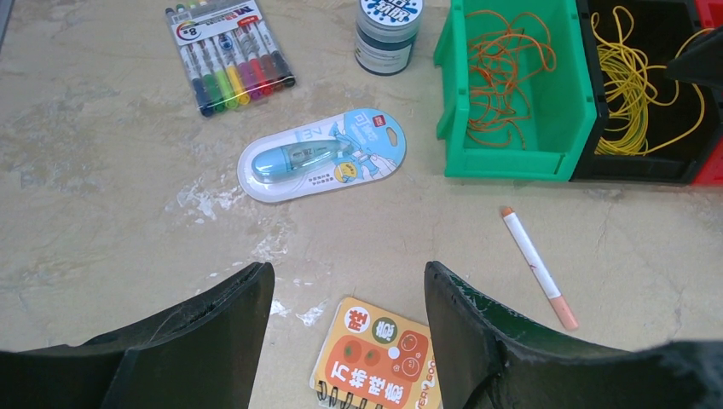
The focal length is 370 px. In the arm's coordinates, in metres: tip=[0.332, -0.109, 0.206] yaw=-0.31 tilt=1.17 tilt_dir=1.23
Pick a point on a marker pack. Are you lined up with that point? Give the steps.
Marker pack: pixel (232, 57)
Spot straight below the gripper: (344, 305)
Error right in the picture ≈ -0.123 m
Error up in the picture ≈ 0.250 m
Picture right, in the arm's axes = (cos(yaw), sin(yaw)) = (cos(-0.31), sin(-0.31)) = (0.952, -0.305)
Picture up, in the arm's axes = (-sin(yaw), cos(yaw)) = (0.305, 0.952)
Move = error right * picture right + error up * picture up = -0.123 * (0.952, -0.305) + 0.250 * (0.305, 0.952) = (-0.041, 0.276) m
Goal = tip + move = (0.332, -0.109) + (-0.041, 0.276) = (0.291, 0.167) m
Distance to move = sqrt((-0.041)^2 + 0.276^2) = 0.279 m
Lined up (within 0.02 m)? 0.279 >= 0.02, so no
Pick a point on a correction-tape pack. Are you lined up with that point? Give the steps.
Correction-tape pack: pixel (339, 152)
Spot straight below the gripper: (344, 305)
Error right in the picture ≈ -0.008 m
Error up in the picture ≈ 0.146 m
Picture right, in the arm's axes = (cos(yaw), sin(yaw)) = (cos(-0.31), sin(-0.31)) = (0.952, -0.305)
Picture up, in the arm's axes = (-sin(yaw), cos(yaw)) = (0.305, 0.952)
Move = error right * picture right + error up * picture up = -0.008 * (0.952, -0.305) + 0.146 * (0.305, 0.952) = (0.037, 0.141) m
Goal = tip + move = (0.332, -0.109) + (0.037, 0.141) = (0.369, 0.032) m
Distance to move = sqrt(0.037^2 + 0.141^2) = 0.146 m
Lined up (within 0.02 m)? 0.146 >= 0.02, so no
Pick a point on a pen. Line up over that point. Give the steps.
Pen: pixel (558, 302)
Spot straight below the gripper: (344, 305)
Error right in the picture ≈ 0.196 m
Error up in the picture ≈ 0.004 m
Picture right, in the arm's axes = (cos(yaw), sin(yaw)) = (cos(-0.31), sin(-0.31)) = (0.952, -0.305)
Picture up, in the arm's axes = (-sin(yaw), cos(yaw)) = (0.305, 0.952)
Move = error right * picture right + error up * picture up = 0.196 * (0.952, -0.305) + 0.004 * (0.305, 0.952) = (0.188, -0.056) m
Goal = tip + move = (0.332, -0.109) + (0.188, -0.056) = (0.520, -0.165) m
Distance to move = sqrt(0.188^2 + (-0.056)^2) = 0.196 m
Lined up before the move (within 0.02 m)? 0.196 >= 0.02, so no
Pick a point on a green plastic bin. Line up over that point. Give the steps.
Green plastic bin: pixel (558, 89)
Spot straight below the gripper: (344, 305)
Error right in the picture ≈ 0.200 m
Error up in the picture ≈ 0.198 m
Picture right, in the arm's axes = (cos(yaw), sin(yaw)) = (cos(-0.31), sin(-0.31)) = (0.952, -0.305)
Picture up, in the arm's axes = (-sin(yaw), cos(yaw)) = (0.305, 0.952)
Move = error right * picture right + error up * picture up = 0.200 * (0.952, -0.305) + 0.198 * (0.305, 0.952) = (0.251, 0.127) m
Goal = tip + move = (0.332, -0.109) + (0.251, 0.127) = (0.583, 0.018) m
Distance to move = sqrt(0.251^2 + 0.127^2) = 0.281 m
Lined up before the move (within 0.02 m)? 0.281 >= 0.02, so no
